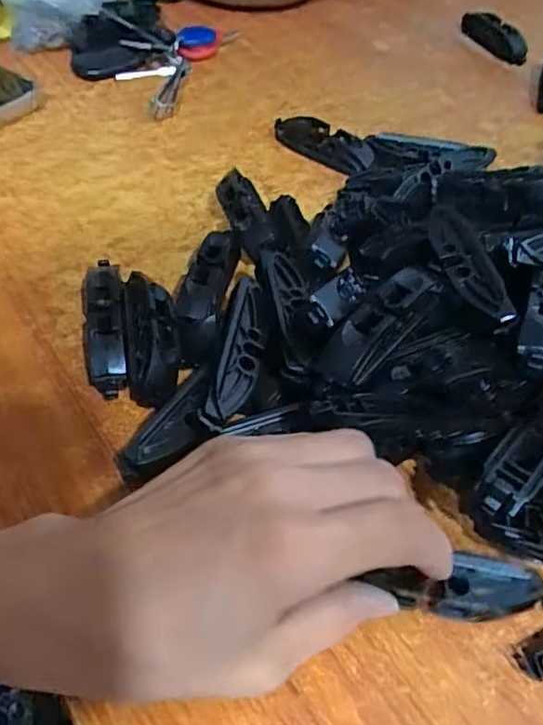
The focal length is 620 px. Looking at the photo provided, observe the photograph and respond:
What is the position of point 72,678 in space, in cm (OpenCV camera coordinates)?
(-5.3, 8.5, 16.3)

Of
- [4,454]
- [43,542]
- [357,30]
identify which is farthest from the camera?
[357,30]

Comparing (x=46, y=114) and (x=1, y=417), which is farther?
(x=46, y=114)

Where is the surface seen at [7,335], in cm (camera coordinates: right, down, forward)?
(-12.8, -1.3, 29.8)

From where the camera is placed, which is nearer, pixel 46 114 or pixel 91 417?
pixel 91 417

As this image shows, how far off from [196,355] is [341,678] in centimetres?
14.4

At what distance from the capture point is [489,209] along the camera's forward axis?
318 mm

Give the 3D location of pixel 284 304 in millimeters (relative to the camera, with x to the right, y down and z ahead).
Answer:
(5, -25, 274)

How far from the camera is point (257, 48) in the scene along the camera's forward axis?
1.766ft

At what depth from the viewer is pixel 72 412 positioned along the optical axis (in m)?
0.27

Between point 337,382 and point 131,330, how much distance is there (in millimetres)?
103

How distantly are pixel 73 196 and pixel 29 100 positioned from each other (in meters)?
0.11

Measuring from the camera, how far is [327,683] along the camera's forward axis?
203 mm

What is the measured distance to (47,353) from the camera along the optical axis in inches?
11.56

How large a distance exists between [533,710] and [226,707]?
0.332ft

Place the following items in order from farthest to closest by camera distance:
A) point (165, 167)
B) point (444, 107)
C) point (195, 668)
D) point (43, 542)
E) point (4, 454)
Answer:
point (444, 107)
point (165, 167)
point (4, 454)
point (43, 542)
point (195, 668)

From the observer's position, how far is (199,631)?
6.22 inches

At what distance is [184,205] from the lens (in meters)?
0.37

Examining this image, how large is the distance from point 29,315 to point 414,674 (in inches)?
9.32

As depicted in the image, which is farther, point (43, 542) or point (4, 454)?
point (4, 454)

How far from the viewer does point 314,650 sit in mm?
182

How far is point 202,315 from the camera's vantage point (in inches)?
11.50
